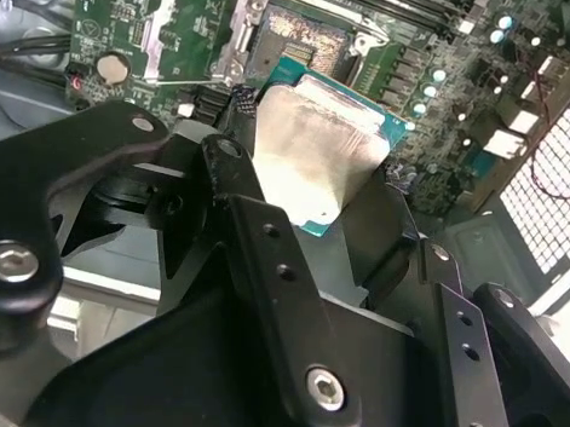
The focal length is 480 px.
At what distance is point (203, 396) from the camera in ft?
0.21

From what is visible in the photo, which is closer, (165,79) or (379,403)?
(379,403)

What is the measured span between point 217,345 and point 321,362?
15mm

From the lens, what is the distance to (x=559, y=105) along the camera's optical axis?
0.30 metres

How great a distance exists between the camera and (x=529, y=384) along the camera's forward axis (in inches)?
3.93

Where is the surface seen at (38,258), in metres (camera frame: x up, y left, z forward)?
(-0.006, 0.033, 0.064)

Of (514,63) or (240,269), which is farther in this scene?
(514,63)

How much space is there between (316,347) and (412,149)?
0.31 metres

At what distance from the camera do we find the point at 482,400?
0.07 meters

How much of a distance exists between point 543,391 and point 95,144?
0.10m

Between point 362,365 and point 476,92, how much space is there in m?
0.29

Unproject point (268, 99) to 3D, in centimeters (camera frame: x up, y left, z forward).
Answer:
(3.2, 0.5, 13.5)

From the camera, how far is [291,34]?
0.30m

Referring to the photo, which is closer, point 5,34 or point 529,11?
point 529,11

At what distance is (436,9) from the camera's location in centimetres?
28.7

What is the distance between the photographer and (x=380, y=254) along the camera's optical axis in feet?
0.42

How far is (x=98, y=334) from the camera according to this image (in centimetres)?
42.3
